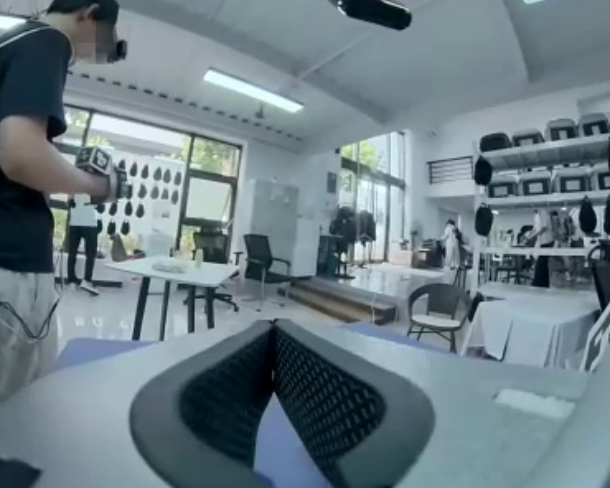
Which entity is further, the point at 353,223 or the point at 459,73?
the point at 353,223

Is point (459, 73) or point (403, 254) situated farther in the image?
point (403, 254)

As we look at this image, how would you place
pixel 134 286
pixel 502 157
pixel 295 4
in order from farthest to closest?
pixel 134 286 > pixel 502 157 > pixel 295 4

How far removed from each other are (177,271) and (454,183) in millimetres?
7593

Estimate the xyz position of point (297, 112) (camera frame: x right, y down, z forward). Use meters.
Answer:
(-0.086, -2.046, 3.546)

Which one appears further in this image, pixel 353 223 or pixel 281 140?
pixel 353 223

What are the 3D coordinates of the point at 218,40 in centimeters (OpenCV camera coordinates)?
(-75.8, -182.0, 168.2)

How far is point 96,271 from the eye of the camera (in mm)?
2888

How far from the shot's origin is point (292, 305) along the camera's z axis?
372.8 cm

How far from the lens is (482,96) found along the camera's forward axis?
2.316 m

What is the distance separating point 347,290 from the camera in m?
4.005

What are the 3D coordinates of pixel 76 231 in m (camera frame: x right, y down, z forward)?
(-3.091, -0.029, 2.616)

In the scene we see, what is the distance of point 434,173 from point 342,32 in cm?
634.9

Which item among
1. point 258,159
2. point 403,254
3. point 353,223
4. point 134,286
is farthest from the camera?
point 403,254

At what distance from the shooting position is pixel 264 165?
4.455m

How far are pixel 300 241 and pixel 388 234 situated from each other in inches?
126.77

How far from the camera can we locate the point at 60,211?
101.69 inches

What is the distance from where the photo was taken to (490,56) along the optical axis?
180.5 centimetres

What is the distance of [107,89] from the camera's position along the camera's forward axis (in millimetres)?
2450

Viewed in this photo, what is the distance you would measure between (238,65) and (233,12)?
0.822m

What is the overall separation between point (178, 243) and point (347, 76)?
351.9cm

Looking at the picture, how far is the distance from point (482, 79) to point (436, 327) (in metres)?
2.721

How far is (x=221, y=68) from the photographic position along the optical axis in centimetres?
237.1
